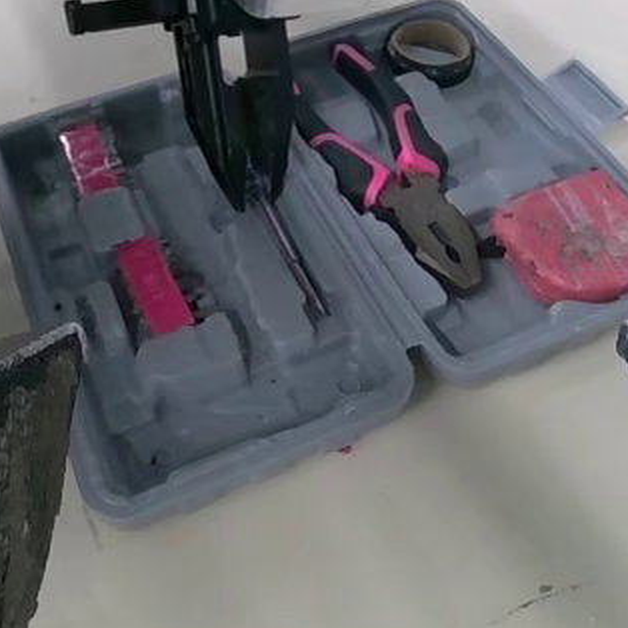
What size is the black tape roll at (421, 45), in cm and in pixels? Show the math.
Physical size: about 4.3 cm
Endpoints: (390, 35), (473, 64)
Size in the image = sqrt((473 - 390)^2 + (64 - 35)^2) = 88 px
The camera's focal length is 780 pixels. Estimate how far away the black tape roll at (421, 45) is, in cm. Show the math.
Depth = focal length * physical size / size in the image = 780 * 4.3 / 88 = 38.1 cm
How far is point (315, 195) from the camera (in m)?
0.318
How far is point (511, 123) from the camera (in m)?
0.346
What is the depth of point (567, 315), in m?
0.281
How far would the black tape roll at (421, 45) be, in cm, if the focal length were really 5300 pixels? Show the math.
Depth = focal length * physical size / size in the image = 5300 * 4.3 / 88 = 259.0 cm
